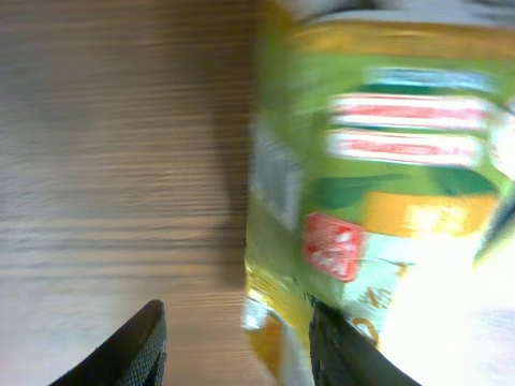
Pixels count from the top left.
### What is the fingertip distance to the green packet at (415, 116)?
I'd put it at 0.067 meters.

